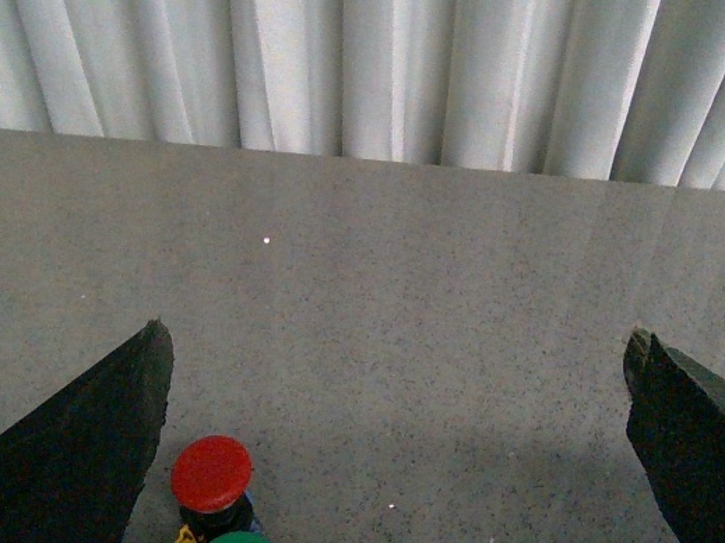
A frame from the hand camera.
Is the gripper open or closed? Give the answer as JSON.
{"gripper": "open"}
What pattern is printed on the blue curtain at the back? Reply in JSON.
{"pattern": null, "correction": "The hanging material at the back is plain pale grey or white, not blue, and has no printed pattern."}
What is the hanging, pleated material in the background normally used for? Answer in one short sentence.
It looks like a curtain, which is normally used to screen off or cover an area.
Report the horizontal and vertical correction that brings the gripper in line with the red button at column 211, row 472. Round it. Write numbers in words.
left seven centimetres, then down sixteen centimetres
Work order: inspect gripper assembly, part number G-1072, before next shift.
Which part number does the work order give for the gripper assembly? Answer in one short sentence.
The part number is G-1072.
